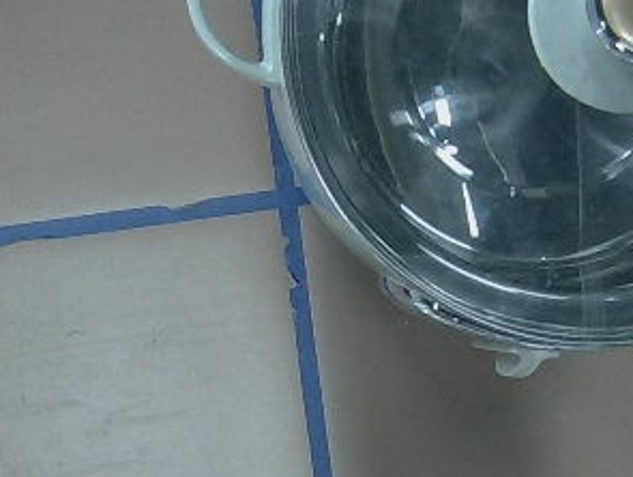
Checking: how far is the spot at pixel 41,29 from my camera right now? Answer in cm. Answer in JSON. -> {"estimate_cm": 50.2}
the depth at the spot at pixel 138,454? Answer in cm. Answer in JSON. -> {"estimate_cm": 52.1}
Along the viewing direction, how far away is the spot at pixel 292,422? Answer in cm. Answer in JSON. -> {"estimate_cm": 52.2}
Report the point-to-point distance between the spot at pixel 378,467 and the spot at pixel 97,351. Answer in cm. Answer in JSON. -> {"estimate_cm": 16.0}
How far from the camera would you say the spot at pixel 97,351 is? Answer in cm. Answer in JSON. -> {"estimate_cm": 51.6}
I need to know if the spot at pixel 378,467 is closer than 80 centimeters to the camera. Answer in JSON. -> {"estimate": true}
